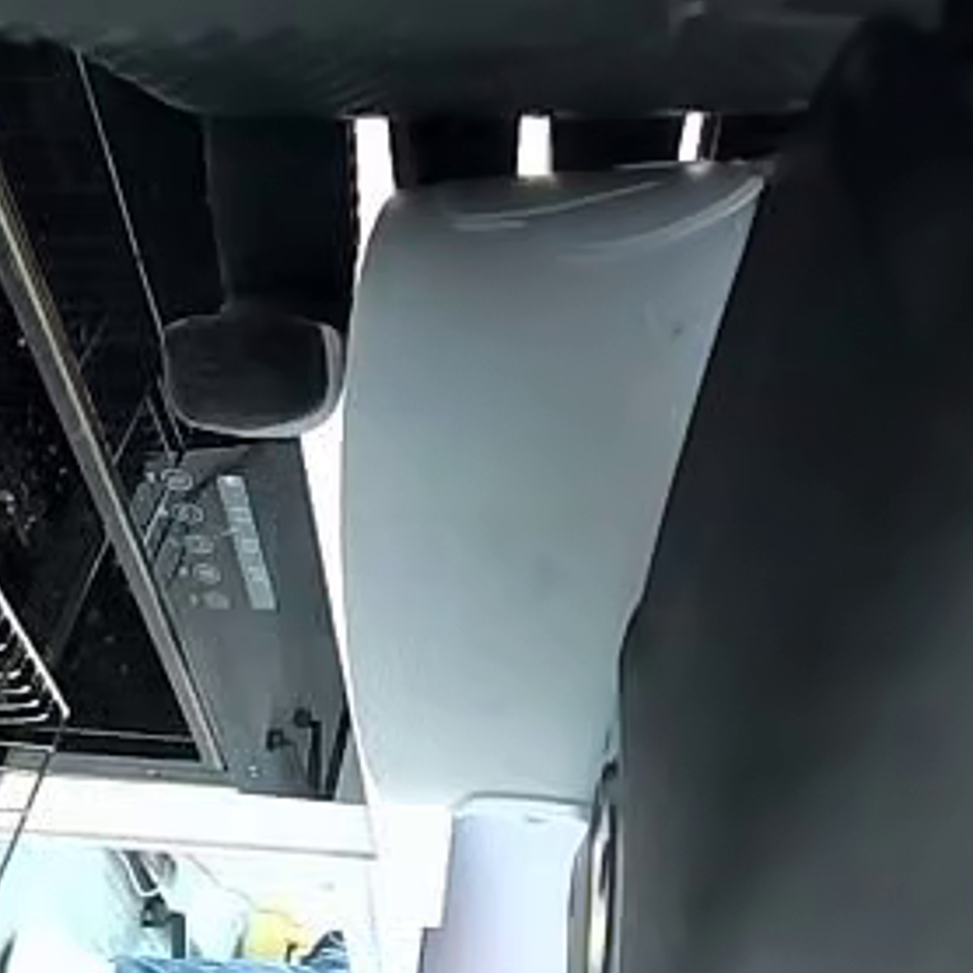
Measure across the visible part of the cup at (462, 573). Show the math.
Actual span ≈ 6.2 cm
Edge pixels: (398, 802), (575, 172)
Apparent span = √((575 - 398)² + (802 - 172)²) = 654 px
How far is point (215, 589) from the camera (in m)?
0.608
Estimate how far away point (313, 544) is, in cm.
55.6
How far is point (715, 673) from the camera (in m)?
0.066
